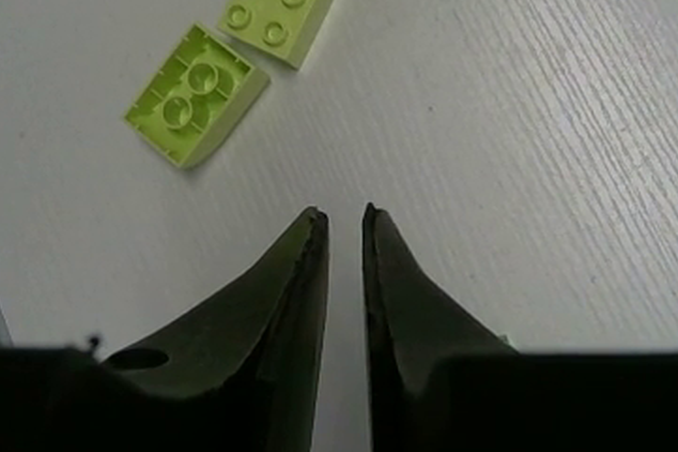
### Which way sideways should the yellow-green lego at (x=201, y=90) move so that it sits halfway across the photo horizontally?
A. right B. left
A.

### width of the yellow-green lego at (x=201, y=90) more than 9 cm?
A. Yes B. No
B.

